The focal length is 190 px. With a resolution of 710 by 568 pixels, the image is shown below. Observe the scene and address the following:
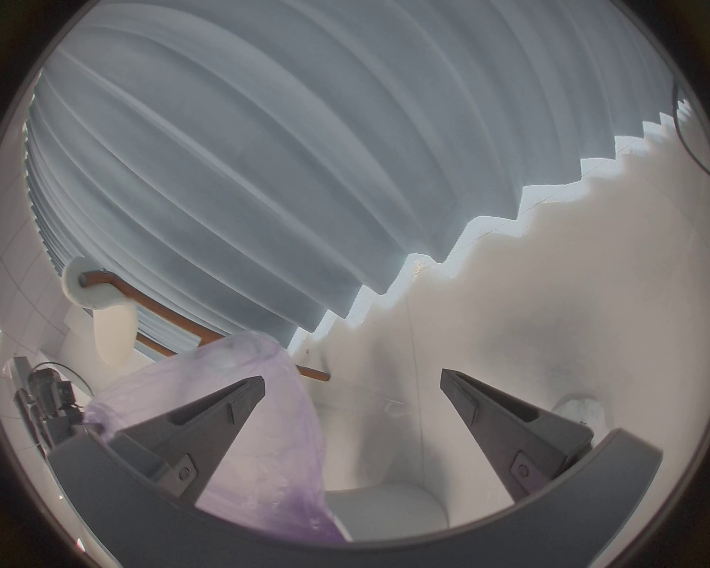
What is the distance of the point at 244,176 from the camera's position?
35.7 centimetres

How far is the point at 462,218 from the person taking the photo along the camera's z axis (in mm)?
460

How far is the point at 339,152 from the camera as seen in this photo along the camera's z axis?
33.1 centimetres

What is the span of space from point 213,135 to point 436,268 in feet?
2.23

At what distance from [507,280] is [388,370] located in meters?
0.37

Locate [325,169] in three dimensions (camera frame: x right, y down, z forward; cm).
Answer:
(-7.1, -26.9, 40.3)

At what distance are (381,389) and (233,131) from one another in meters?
0.71

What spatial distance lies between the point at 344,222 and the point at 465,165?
1.035 feet

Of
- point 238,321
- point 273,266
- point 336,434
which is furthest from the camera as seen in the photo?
point 238,321

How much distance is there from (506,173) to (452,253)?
27.0 cm

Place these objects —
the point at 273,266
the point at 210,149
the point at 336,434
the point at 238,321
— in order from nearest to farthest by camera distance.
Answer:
1. the point at 210,149
2. the point at 336,434
3. the point at 273,266
4. the point at 238,321

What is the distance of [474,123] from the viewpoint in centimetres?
25.7

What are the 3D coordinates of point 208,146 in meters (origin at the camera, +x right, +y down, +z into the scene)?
(-0.325, -0.304, 0.296)

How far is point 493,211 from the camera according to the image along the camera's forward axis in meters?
0.40

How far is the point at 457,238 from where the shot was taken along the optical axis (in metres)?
0.49

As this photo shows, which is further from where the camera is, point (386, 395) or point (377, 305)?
point (377, 305)

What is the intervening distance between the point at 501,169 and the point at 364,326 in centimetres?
59.8

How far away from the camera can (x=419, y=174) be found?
37.2 centimetres

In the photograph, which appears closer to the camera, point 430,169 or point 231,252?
point 430,169

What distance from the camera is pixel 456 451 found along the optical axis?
10.04 inches

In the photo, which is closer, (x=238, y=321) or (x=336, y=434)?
(x=336, y=434)

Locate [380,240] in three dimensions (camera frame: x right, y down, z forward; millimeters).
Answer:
(69, -128, 535)

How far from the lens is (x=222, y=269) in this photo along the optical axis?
23.18 inches
